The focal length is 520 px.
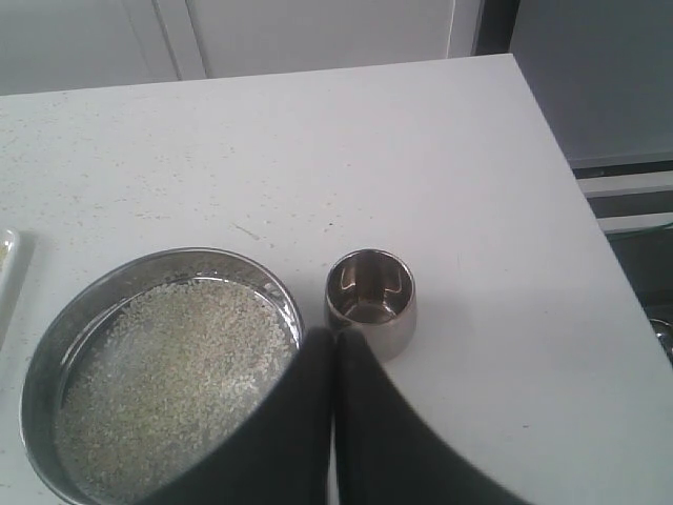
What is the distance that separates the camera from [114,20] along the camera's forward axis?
741 millimetres

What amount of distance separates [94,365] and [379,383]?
41.7 cm

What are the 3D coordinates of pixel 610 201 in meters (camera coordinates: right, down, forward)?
(0.628, -0.062, 1.193)

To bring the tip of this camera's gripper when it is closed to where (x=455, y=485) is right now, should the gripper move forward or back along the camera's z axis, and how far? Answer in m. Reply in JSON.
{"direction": "back", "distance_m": 0.057}

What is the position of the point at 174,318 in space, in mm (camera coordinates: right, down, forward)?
(-143, 79, 462)

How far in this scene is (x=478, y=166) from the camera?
1.836ft

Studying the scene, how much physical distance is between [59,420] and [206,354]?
0.394 ft

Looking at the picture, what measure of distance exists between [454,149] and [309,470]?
54.5cm

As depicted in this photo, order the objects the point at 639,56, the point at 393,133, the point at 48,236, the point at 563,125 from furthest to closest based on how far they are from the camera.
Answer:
the point at 563,125 → the point at 639,56 → the point at 393,133 → the point at 48,236

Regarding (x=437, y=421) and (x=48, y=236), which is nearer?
(x=437, y=421)

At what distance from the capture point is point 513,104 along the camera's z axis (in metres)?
0.622

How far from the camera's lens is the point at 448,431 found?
387 millimetres

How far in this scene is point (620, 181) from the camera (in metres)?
1.225

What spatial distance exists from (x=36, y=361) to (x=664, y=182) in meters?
1.295

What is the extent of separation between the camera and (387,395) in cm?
8.8

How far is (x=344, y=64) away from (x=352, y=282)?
19.56 inches

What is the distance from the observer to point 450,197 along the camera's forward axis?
535 millimetres

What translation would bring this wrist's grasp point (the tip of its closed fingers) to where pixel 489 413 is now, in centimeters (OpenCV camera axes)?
(11.7, 10.8, 27.3)

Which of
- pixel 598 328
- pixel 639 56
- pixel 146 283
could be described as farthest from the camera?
pixel 639 56

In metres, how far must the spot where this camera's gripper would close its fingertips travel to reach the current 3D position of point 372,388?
0.032

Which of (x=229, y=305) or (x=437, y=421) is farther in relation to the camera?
(x=229, y=305)

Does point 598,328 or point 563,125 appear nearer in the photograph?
point 598,328

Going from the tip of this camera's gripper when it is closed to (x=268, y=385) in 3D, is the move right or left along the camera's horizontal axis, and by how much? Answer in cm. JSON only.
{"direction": "left", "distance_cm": 5.3}

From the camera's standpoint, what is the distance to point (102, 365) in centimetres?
44.0

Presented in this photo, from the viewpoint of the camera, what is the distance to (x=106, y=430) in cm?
40.5

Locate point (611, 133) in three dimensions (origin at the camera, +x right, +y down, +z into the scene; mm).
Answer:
(556, -193, 1053)

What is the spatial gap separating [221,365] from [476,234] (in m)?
0.265
